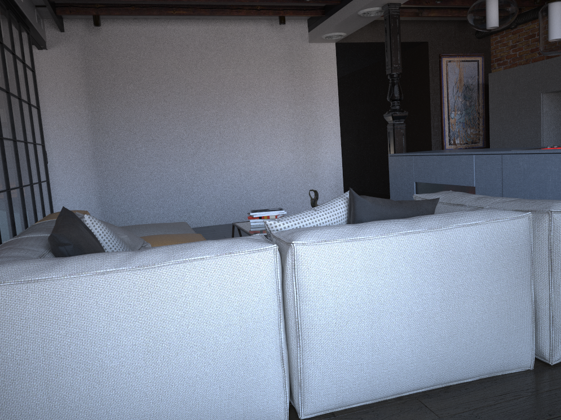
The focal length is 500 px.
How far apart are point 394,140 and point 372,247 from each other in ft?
12.4

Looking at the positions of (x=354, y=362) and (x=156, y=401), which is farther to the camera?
(x=354, y=362)

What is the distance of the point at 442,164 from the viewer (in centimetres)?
426

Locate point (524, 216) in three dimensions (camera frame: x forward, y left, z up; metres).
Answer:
(1.97, -0.97, -0.03)

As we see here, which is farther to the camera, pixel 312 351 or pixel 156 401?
pixel 312 351

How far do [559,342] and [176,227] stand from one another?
3.03 m

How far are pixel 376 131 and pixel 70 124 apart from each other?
544 centimetres

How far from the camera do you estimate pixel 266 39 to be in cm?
683

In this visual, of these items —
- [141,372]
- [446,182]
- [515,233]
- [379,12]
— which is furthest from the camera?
[379,12]

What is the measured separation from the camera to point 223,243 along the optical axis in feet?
5.66

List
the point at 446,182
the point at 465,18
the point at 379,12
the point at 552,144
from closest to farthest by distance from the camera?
the point at 446,182 → the point at 379,12 → the point at 552,144 → the point at 465,18

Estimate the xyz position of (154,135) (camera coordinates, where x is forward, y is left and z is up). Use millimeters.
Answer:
(6535, 1647, 974)

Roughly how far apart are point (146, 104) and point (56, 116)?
1.10 m

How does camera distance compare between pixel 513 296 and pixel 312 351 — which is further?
pixel 513 296

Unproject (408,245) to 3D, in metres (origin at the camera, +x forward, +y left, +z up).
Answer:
(1.83, -0.47, -0.13)

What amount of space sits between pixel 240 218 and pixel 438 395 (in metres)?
5.24

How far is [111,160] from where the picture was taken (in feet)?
21.1

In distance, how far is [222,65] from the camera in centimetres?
670

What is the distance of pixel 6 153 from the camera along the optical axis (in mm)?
3705

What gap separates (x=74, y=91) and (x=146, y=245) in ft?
13.2

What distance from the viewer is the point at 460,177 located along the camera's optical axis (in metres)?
4.05

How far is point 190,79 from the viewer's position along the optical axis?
21.6 ft

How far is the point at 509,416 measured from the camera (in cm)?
171
